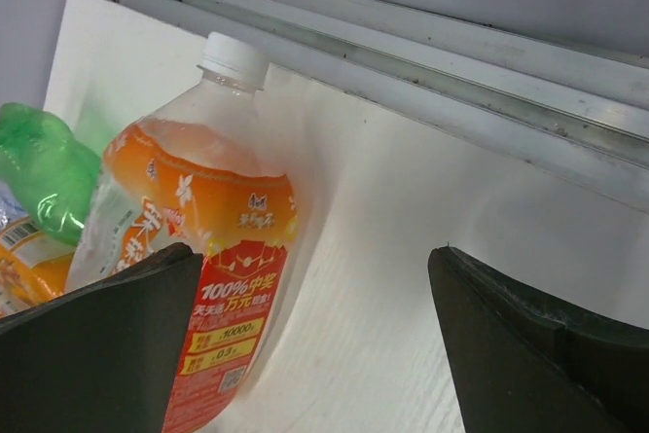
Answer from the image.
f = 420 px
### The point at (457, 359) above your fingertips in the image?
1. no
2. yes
1

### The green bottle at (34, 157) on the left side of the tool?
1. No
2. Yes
2

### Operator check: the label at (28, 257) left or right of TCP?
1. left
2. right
1

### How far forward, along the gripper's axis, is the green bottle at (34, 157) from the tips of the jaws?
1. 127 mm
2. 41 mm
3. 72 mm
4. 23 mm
1

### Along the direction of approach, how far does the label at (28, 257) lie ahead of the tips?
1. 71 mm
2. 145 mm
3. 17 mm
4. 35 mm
1

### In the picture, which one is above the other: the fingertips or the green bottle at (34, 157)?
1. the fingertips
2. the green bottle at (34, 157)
2

